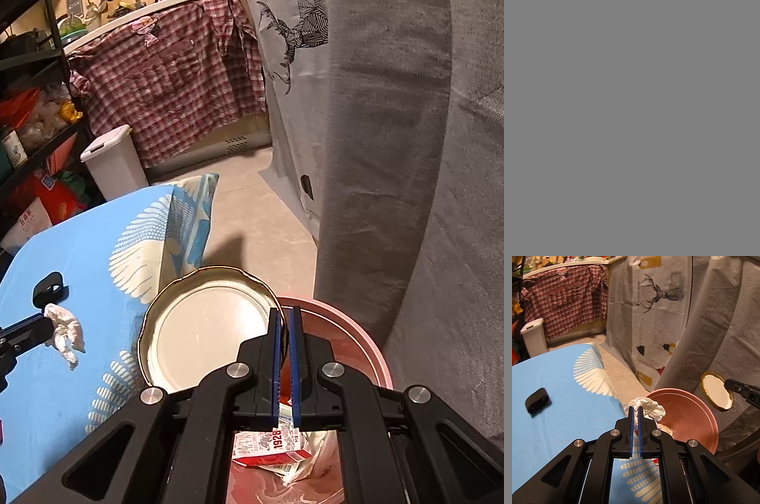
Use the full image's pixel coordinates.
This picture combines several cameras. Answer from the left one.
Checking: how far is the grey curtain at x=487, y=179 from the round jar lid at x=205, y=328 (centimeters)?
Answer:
Around 18.3 cm
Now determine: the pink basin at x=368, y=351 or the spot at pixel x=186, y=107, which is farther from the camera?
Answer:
The spot at pixel x=186, y=107
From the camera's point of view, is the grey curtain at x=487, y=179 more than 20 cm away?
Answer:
Nope
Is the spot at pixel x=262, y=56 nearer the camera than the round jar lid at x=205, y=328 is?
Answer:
Nope
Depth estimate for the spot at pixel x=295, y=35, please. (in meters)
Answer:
Around 0.302 m
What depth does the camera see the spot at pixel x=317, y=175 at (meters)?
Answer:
Around 0.481 m
